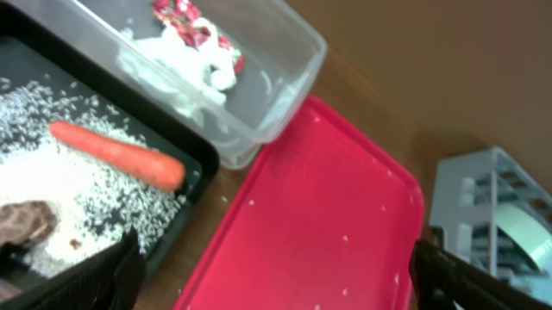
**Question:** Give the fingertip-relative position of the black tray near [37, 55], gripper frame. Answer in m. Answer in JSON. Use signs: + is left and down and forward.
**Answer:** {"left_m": 0.248, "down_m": -0.039, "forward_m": 0.233}

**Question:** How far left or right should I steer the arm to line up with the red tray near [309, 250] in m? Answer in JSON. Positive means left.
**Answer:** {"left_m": -0.043}

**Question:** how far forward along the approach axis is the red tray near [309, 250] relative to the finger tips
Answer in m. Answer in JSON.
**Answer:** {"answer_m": 0.205}

